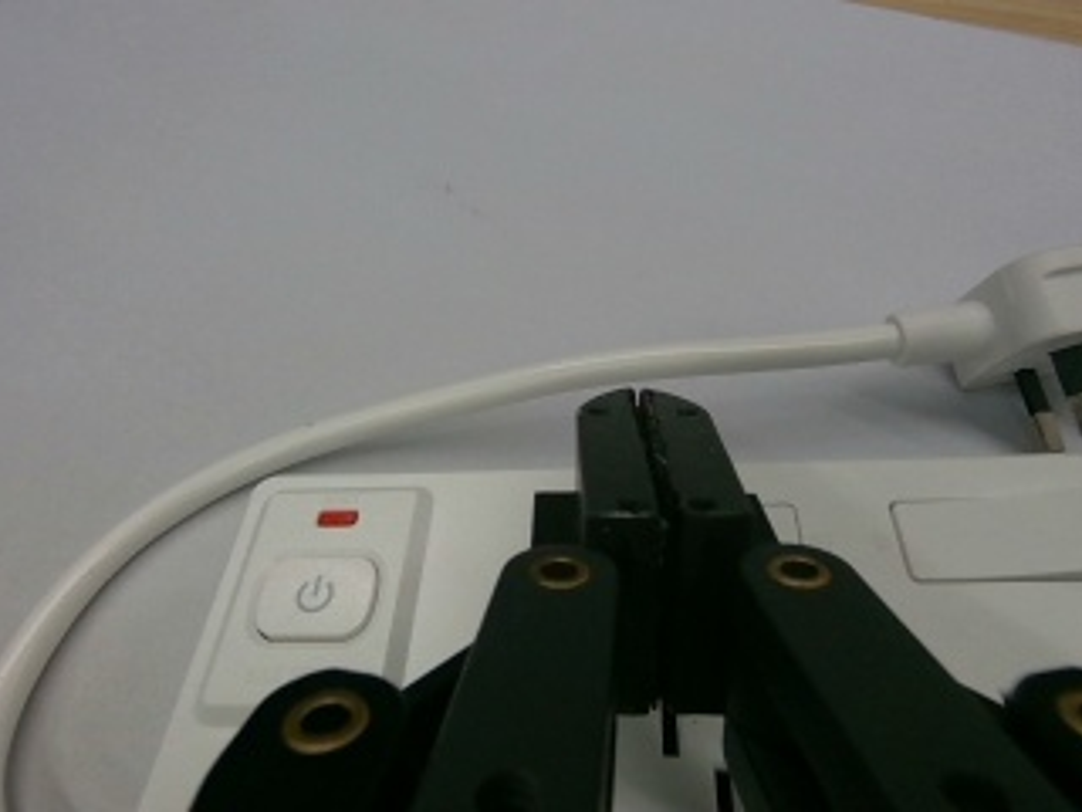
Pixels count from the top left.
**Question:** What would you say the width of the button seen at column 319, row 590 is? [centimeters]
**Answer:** 1.3

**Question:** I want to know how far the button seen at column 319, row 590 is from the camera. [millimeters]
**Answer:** 110

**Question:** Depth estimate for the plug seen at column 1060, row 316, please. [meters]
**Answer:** 0.128

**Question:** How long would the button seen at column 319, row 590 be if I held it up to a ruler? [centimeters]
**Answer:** 1.8

